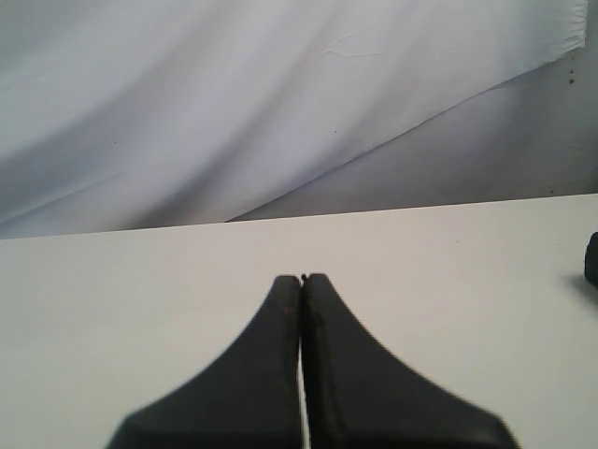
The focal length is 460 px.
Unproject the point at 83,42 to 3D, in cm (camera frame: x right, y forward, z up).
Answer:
(-35.9, 78.0, 27.0)

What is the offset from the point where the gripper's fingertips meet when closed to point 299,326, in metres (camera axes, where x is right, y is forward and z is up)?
(-0.001, -0.027, 0.007)

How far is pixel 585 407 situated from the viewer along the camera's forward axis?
1.173 feet

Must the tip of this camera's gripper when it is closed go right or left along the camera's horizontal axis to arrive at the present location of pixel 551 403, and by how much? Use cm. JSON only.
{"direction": "right", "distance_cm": 19.7}

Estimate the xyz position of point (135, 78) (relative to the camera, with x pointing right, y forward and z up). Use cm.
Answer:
(-28.4, 81.5, 22.1)

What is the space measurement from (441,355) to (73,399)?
32.0 centimetres

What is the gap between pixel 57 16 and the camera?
0.761 meters

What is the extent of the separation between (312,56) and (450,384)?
64.7cm

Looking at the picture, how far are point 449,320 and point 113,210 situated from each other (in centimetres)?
68.3

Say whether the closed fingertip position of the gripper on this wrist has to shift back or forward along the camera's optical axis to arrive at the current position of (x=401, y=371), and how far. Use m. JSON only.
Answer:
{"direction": "back", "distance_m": 0.047}

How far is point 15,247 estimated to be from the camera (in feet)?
2.168

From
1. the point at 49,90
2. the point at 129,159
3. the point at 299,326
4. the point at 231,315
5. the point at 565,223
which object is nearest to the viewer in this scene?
the point at 299,326

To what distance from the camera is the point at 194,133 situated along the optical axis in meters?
0.874

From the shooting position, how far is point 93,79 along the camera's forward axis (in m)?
0.802

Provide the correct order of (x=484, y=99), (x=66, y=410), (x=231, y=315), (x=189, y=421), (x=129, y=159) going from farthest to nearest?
(x=484, y=99) > (x=129, y=159) > (x=231, y=315) > (x=66, y=410) > (x=189, y=421)

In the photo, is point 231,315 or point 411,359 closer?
point 411,359

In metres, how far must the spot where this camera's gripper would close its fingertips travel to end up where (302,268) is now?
0.450

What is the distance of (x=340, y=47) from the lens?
0.866 metres

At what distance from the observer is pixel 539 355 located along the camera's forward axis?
0.413m

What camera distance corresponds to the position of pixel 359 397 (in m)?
0.063

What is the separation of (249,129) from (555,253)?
0.560 m

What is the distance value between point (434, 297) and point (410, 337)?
0.075 metres

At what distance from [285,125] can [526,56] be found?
49.4 cm

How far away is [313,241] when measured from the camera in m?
0.633

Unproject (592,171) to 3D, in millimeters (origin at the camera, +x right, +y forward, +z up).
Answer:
(662, 1041, 72)

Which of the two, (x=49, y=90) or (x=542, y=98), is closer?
(x=49, y=90)
